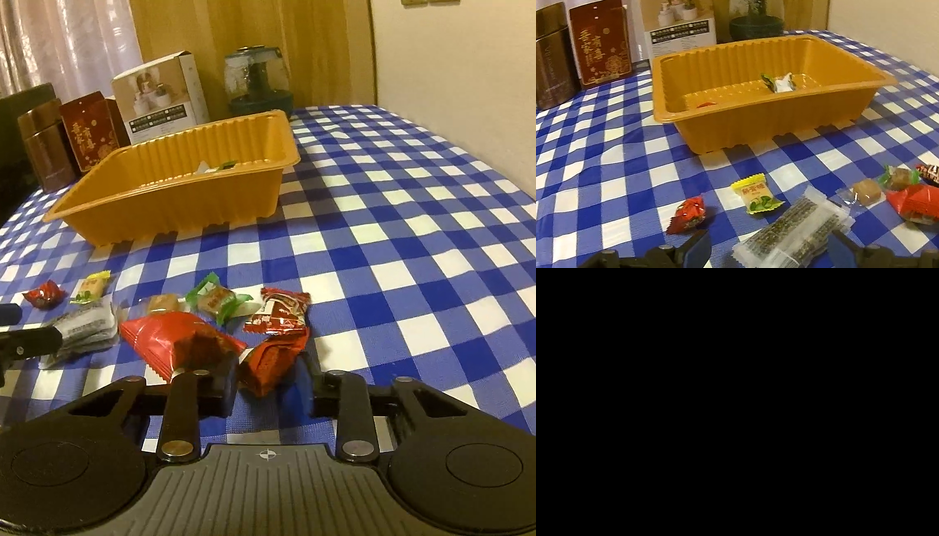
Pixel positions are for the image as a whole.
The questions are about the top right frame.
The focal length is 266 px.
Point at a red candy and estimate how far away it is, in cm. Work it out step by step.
Location: (687, 217)
Endpoints: (681, 204), (689, 230)
Size in pixels = sqrt((689 - 681)^2 + (230 - 204)^2) = 27 px
Physical size ≈ 2.1 cm
Depth = focal length * physical size / size in pixels = 266 * 2.1 / 27 = 20.7 cm
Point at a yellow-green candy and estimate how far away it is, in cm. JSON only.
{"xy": [758, 198], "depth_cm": 21.8}
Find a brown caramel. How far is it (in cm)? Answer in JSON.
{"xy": [865, 191], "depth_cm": 22.3}
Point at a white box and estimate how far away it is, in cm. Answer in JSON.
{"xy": [678, 12], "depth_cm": 39.5}
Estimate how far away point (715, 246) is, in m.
0.194
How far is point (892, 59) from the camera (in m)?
0.554
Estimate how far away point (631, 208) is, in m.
0.215
